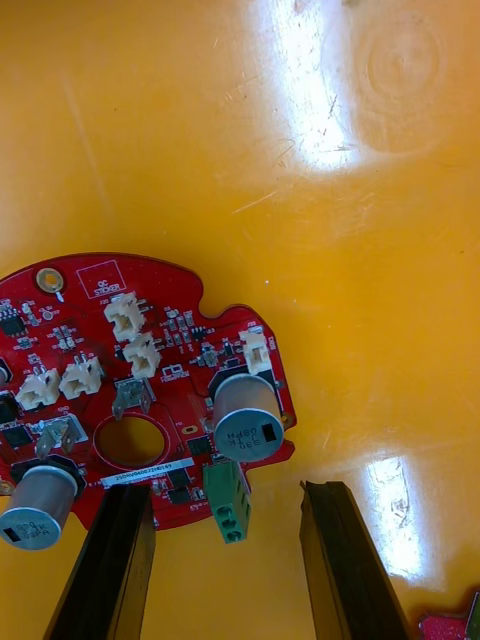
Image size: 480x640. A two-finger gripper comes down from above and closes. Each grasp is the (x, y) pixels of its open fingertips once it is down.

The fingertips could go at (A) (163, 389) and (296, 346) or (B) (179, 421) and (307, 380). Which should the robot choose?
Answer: B

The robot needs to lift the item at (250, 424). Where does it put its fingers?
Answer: [[169, 408], [317, 391]]

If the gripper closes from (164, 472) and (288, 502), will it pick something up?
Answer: Yes

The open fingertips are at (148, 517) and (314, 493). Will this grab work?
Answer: Yes

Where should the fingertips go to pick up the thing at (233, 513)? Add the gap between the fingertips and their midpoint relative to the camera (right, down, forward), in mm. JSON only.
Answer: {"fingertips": [[177, 504], [281, 474]], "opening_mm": 31, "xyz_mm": [0, 51, 112]}

